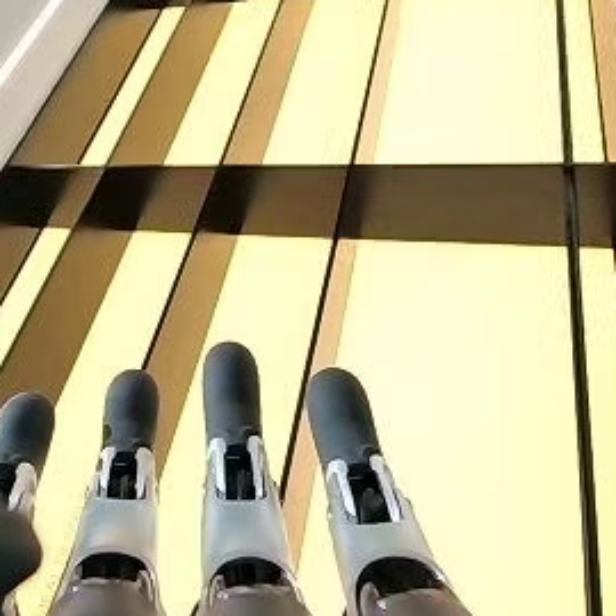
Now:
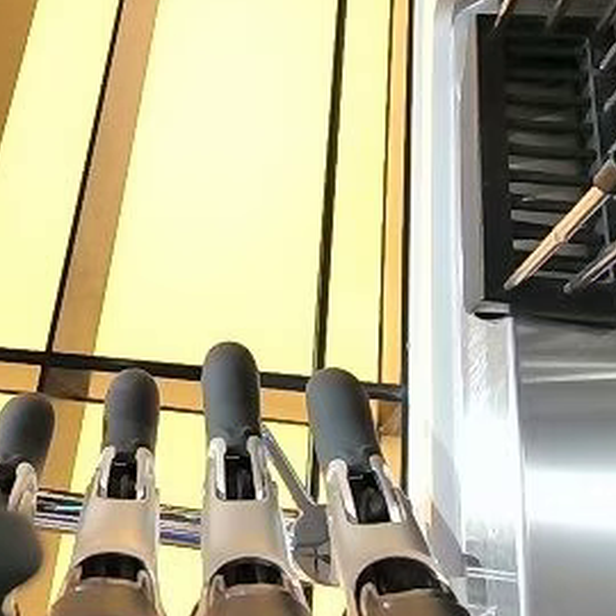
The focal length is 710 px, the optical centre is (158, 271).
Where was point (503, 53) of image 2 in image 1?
out of view
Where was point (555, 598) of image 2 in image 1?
out of view
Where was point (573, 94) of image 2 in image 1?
out of view
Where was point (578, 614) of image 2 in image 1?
out of view
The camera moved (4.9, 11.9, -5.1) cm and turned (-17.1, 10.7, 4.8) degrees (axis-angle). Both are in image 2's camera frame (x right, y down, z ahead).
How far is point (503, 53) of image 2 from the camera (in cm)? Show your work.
Match in image 1: out of view, so can't triangulate
Depth ≈ 48.8 cm
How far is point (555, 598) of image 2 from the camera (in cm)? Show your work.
Match in image 1: out of view, so can't triangulate
Depth ≈ 34.2 cm
